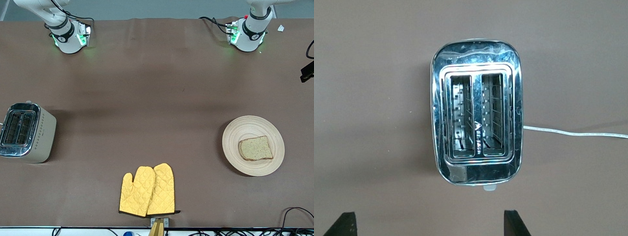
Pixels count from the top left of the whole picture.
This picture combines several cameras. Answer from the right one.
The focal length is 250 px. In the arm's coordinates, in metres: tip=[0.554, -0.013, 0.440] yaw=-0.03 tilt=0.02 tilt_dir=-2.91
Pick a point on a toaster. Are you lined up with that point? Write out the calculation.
Toaster: at (476, 119)
Where the gripper would land: (442, 140)
Error right in the image ~ 0.059 m
Error up in the image ~ 0.035 m
Image right, in the arm's axes = (cos(yaw), sin(yaw)) = (cos(-0.03), sin(-0.03)) = (1.000, -0.030)
Image up, in the arm's axes = (-sin(yaw), cos(yaw)) = (0.030, 1.000)
Move = error right * image right + error up * image up = 0.059 * (1.000, -0.030) + 0.035 * (0.030, 1.000) = (0.060, 0.033) m
Target = tip + move = (0.554, -0.013) + (0.060, 0.033) = (0.614, 0.020) m
Length of the move = sqrt(0.060**2 + 0.033**2) = 0.068 m
Lined up (within 0.02 m)? 0.068 >= 0.02, so no
